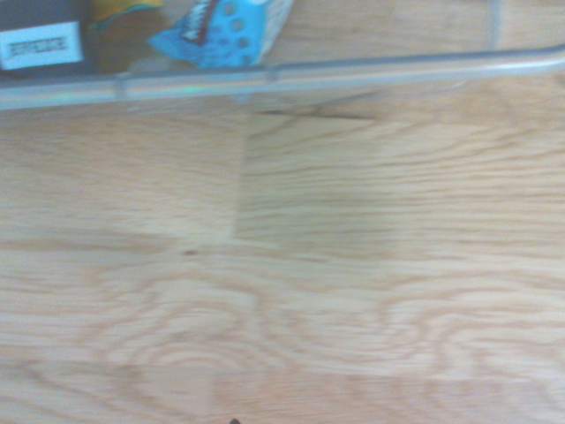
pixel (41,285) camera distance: 7.9in.
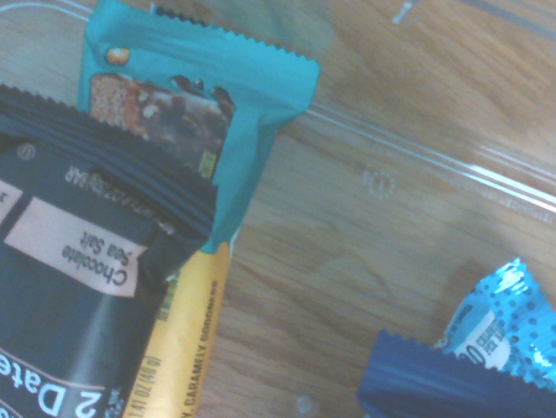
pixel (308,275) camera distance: 7.9in.
